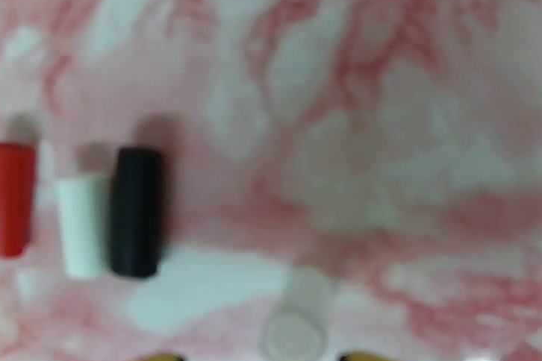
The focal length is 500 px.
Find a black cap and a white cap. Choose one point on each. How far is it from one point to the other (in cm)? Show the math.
Black cap: pixel (138, 193), depth ≈ 13.7 cm
White cap: pixel (81, 195), depth ≈ 13.9 cm
Offset in the image plane ≈ 1.8 cm
Depth offset = 13.9 − 13.7 = 0.2 cm
Straight-line distance = √(offset in the image plane² + depth offset²) = √(1.8² + 0.2²) = 1.8 cm
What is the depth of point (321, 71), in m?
0.138
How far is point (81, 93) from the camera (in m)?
0.153
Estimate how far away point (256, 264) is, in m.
0.143
